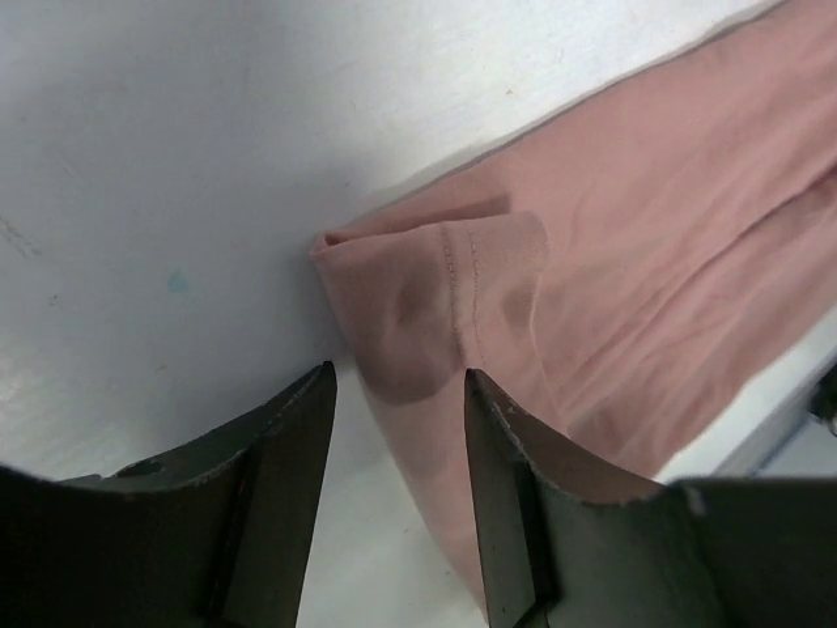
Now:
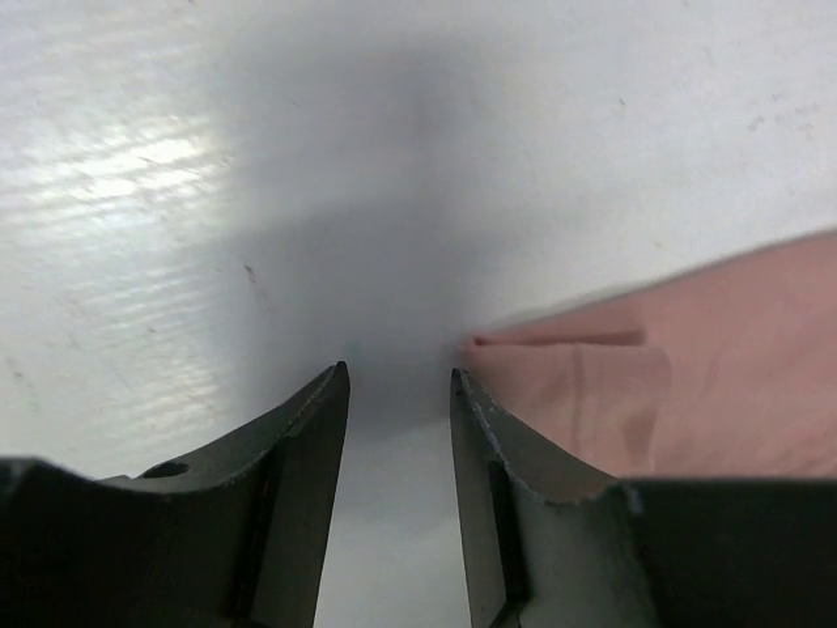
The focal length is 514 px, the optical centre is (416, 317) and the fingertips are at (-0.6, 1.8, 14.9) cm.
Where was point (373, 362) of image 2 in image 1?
[207, 295]
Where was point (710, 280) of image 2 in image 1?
[565, 128]
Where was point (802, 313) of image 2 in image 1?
[648, 150]
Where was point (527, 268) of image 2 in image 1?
[371, 141]
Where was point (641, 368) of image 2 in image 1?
[515, 237]
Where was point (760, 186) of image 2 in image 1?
[604, 12]
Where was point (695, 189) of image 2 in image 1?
[540, 20]
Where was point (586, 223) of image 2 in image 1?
[431, 74]
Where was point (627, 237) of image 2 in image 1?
[477, 87]
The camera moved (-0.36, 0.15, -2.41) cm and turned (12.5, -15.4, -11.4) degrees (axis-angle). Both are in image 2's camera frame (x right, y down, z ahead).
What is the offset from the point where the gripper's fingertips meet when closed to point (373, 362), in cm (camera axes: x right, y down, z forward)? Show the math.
Match in image 1: (207, 295)
Lens distortion: small
Corrected for the turn = (207, 295) rotated by (-12.5, 15.4, 11.4) degrees = (351, 380)
Disparity in x = 351 - 373 = -22 px
Pixels from centre = 351 - 416 = -65 px
Depth = (focal length × move right - pixels from centre × move ahead) / disparity = (514 × (-0.36) - (-65) × (-2.41)) / (-22) = (-185.04 - 156.65) / (-22) = -341.69 / (-22) = 15.5 cm
Right of the camera = (x - centre x) × depth / focal length = (373 - 416) × 15.5 / 514 = -1.3 cm
Down from the camera = (y - centre y) × depth / focal length = (362 - 317) × 15.5 / 514 = 1.4 cm
Offset = (right, down, depth) - fingertips = (-1.3, 1.4, 15.5) - (-0.6, 1.8, 14.9) = (-0.7, -0.4, 0.6) cm
Would closing now pinch that exact spot? maybe
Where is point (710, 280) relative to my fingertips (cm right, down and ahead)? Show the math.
Match in image 1: (565, 128)
Lens distortion: small
Corrected for the turn = (565, 128) rotated by (-12.5, 15.4, 11.4) degrees = (746, 281)
Disparity in x = 746 - 710 = 36 px
Pixels from centre = 746 - 416 = 330 px
Depth = (focal length × move right - pixels from centre × move ahead) / disparity = (514 × (-0.36) - 330 × (-2.41)) / 36 = (-185.04 - (-795.3)) / 36 = 610.26 / 36 = 17.0 cm
Right of the camera = (x - centre x) × depth / focal length = (710 - 416) × 17.0 / 514 = 9.7 cm
Down from the camera = (y - centre y) × depth / focal length = (280 - 317) × 17.0 / 514 = -1.2 cm
Offset = (right, down, depth) - fingertips = (9.7, -1.2, 17.0) - (-0.6, 1.8, 14.9) = (10.3, -3.0, 2.1) cm
Would closing now pinch that exact spot? no
